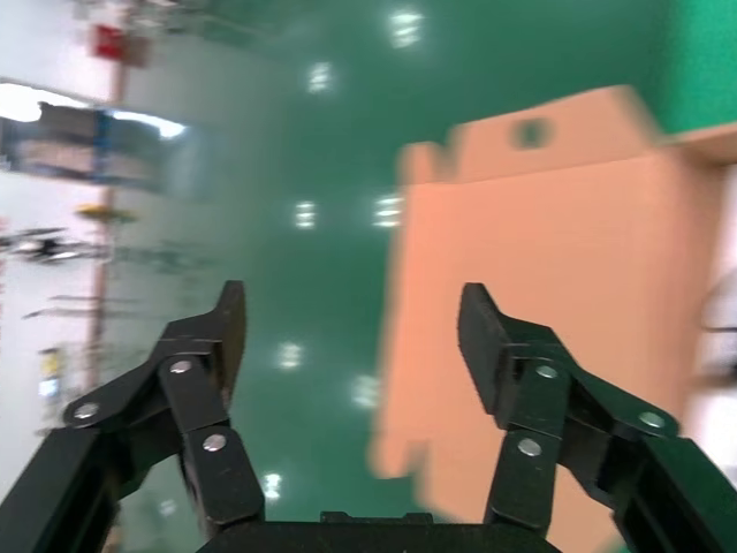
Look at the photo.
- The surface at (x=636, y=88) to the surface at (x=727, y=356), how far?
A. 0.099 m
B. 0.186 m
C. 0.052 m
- B. 0.186 m
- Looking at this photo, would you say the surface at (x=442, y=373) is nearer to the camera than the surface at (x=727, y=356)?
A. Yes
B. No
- B. No
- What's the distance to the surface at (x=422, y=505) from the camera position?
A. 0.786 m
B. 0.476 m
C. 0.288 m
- B. 0.476 m
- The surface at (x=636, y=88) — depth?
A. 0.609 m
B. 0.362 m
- B. 0.362 m
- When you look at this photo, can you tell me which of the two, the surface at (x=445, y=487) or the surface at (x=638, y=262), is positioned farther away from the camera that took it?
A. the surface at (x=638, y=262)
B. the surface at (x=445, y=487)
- B. the surface at (x=445, y=487)
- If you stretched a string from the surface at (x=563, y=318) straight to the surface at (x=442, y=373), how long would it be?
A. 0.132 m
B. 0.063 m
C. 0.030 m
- A. 0.132 m
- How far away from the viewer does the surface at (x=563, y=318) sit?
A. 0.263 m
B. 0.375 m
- B. 0.375 m
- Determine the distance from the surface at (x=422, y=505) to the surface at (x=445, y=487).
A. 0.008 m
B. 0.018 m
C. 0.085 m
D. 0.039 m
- D. 0.039 m
